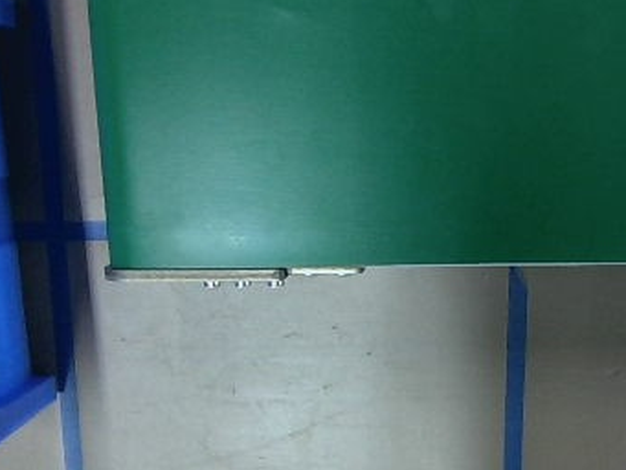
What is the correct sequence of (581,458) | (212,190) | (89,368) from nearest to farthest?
(212,190) → (581,458) → (89,368)

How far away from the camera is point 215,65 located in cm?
37.1

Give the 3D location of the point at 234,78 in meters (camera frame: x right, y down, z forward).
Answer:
(-0.032, -0.065, 0.370)

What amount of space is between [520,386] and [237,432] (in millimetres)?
154

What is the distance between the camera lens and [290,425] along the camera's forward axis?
0.46m

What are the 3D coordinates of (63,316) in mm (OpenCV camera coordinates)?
(-130, 44, 468)

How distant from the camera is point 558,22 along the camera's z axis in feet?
1.14

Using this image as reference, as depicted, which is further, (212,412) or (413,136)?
(212,412)

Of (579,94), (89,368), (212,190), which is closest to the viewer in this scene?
(579,94)

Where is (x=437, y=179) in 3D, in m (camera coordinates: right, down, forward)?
(0.053, -0.024, 0.362)

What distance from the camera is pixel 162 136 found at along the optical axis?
37.7 centimetres

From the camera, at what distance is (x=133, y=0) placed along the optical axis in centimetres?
37.3

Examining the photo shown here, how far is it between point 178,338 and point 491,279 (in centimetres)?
16.7

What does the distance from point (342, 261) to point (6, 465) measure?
0.789ft

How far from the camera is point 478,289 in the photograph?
434mm

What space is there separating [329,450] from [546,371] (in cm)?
12.4

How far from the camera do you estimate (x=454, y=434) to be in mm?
446

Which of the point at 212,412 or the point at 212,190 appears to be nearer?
the point at 212,190

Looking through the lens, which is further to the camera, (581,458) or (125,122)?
(581,458)

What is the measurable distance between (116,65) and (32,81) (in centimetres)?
9.7

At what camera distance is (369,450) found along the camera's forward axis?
45.4cm

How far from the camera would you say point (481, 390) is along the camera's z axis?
1.446 ft

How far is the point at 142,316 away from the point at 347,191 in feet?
0.50
